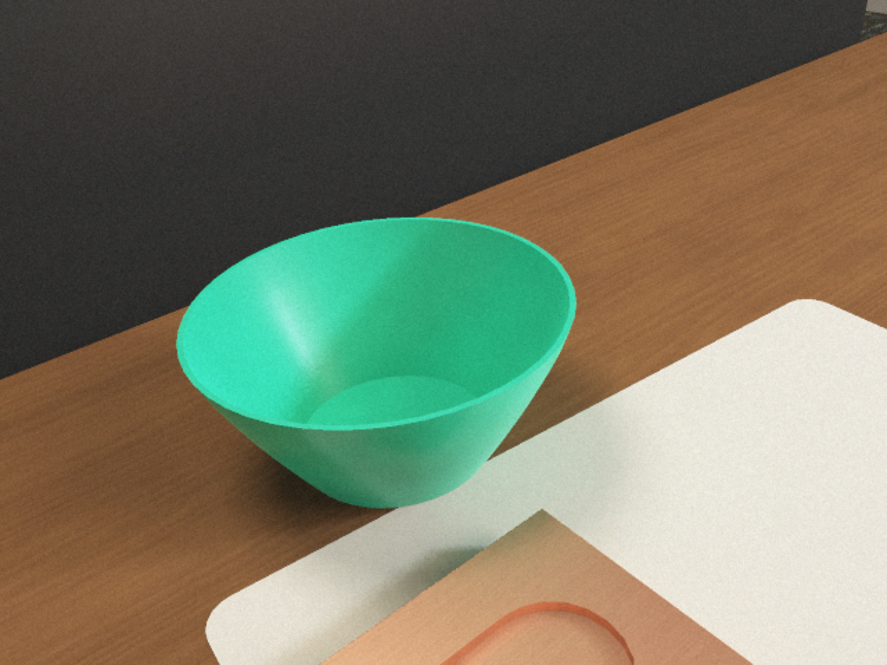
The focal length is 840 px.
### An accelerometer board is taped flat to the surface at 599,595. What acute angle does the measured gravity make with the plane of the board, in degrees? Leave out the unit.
90

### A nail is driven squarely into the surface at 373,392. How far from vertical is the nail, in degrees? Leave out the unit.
0

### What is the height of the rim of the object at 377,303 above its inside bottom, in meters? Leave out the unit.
0.064

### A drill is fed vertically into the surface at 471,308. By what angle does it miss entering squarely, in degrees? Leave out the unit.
63

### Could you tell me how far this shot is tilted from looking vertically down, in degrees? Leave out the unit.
57

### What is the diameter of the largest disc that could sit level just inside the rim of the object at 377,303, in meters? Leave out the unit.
0.145

